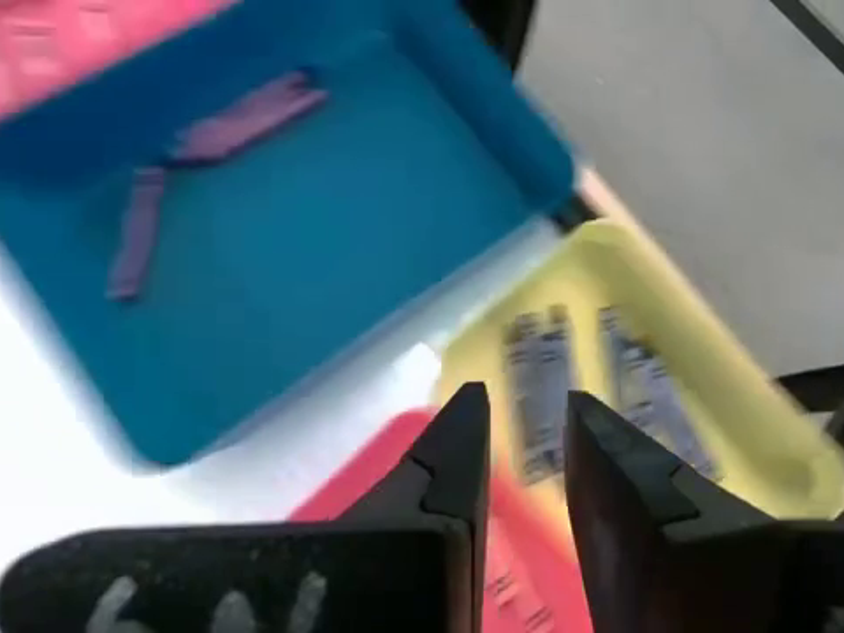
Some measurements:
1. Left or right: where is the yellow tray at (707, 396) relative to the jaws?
Right.
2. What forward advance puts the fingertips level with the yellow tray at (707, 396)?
7.1 inches.
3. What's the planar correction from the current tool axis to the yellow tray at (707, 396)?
Right by 4.5 inches, down by 3.6 inches.
